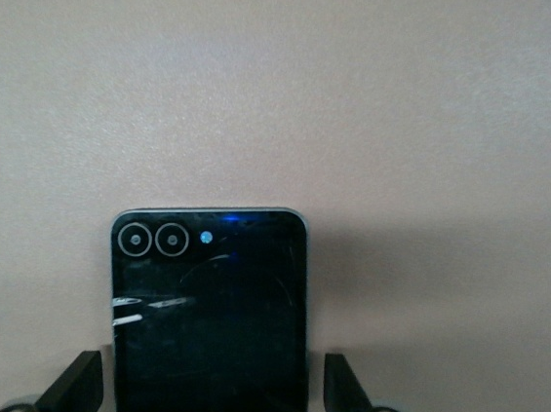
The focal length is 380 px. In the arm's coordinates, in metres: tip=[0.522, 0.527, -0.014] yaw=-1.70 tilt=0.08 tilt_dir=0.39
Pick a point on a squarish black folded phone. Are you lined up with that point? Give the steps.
Squarish black folded phone: pixel (208, 318)
Spot straight below the gripper: (216, 362)
Error right in the picture ≈ 0.000 m
Error up in the picture ≈ 0.028 m
Picture right, in the arm's axes = (cos(yaw), sin(yaw)) = (cos(-1.70), sin(-1.70)) = (-0.129, -0.992)
Picture up, in the arm's axes = (-sin(yaw), cos(yaw)) = (0.992, -0.129)
Move = error right · picture right + error up · picture up = 0.000 · (-0.129, -0.992) + 0.028 · (0.992, -0.129) = (0.028, -0.004) m
New position = tip + move = (0.522, 0.527) + (0.028, -0.004) = (0.550, 0.523) m
Length of the move = √(0.028² + (-0.004)²) = 0.028 m
Lined up (within 0.02 m)? 0.028 ≥ 0.02, so no
